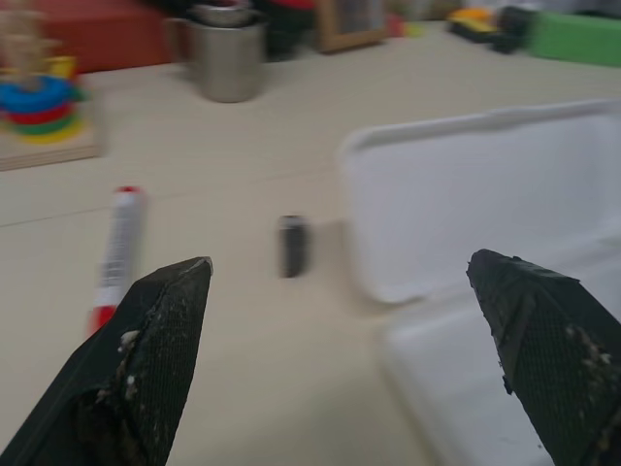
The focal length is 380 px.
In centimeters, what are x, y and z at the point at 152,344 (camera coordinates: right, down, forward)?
(-2.7, 1.9, 6.5)

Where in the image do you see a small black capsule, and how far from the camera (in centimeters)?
(293,244), 21.9 centimeters

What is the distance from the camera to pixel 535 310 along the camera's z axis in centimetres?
7.4

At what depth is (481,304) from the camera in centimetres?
9.7

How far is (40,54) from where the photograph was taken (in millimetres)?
304

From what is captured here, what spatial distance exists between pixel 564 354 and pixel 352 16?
539 millimetres

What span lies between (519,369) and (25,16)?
0.397 meters

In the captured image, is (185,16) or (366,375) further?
(185,16)

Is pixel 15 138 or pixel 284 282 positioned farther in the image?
pixel 15 138

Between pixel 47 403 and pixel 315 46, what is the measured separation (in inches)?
20.74

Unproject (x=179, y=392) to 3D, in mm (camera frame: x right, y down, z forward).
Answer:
(-26, 31, 76)

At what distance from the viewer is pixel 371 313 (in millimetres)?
209

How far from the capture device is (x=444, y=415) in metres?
0.172

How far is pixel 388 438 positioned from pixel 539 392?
4.30 inches

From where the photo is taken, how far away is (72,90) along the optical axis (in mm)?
308

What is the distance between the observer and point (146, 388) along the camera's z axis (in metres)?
0.063

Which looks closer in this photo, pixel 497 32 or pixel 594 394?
pixel 594 394

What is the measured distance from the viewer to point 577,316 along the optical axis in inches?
2.57
